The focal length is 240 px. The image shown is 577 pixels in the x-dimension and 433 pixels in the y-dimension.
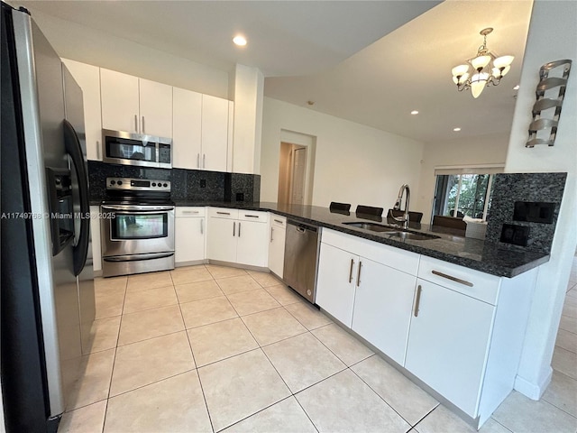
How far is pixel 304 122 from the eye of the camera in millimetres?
5250

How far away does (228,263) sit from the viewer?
3170 mm

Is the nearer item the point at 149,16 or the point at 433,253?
the point at 433,253

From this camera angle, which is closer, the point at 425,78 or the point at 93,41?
the point at 93,41

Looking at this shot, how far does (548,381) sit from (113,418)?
8.30 feet

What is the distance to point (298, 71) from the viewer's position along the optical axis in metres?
3.26

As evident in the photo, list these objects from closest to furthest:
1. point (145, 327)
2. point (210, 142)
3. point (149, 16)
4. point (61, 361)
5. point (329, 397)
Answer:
point (61, 361)
point (329, 397)
point (145, 327)
point (149, 16)
point (210, 142)

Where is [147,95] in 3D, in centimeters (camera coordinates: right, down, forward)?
(-169, -145, 284)

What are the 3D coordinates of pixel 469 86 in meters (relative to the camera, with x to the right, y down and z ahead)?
(2.40, -1.73, 3.15)

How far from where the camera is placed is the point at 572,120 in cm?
125

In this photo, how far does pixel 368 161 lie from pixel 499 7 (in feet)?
14.6

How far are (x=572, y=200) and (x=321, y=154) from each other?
15.2ft

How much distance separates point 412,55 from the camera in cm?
290

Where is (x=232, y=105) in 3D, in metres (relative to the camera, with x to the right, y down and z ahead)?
(-0.80, -1.56, 3.34)

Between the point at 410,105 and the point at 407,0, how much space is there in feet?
10.3

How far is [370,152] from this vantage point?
6.51 metres

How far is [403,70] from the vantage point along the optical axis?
327 centimetres

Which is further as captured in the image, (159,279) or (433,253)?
(159,279)

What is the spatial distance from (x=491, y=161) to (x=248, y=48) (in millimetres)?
6586

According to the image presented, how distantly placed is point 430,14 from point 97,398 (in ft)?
12.5

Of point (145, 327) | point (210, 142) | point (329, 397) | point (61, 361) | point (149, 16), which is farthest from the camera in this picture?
point (210, 142)

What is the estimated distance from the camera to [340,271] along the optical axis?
6.30 ft

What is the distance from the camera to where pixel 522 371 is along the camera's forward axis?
4.70 feet
